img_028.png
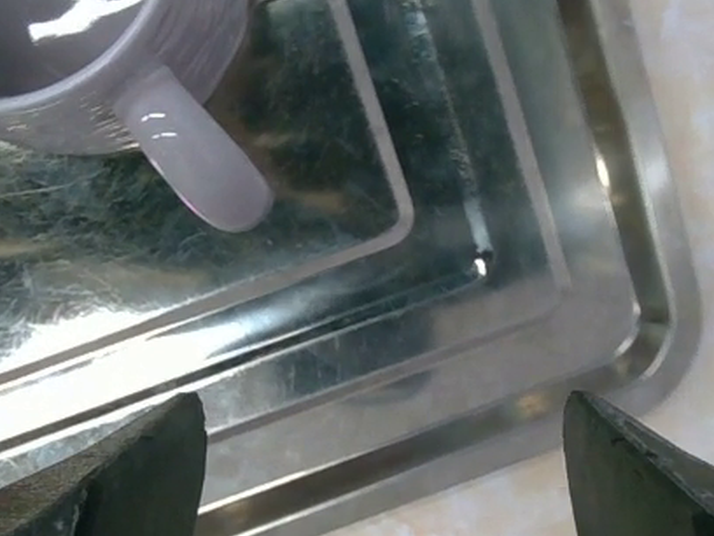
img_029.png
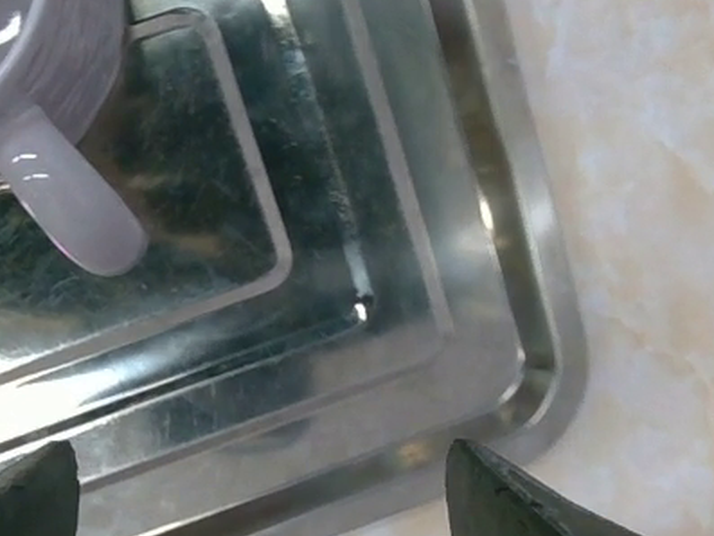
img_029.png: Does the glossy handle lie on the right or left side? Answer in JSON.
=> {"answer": "left"}
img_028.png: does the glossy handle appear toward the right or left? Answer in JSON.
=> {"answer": "left"}
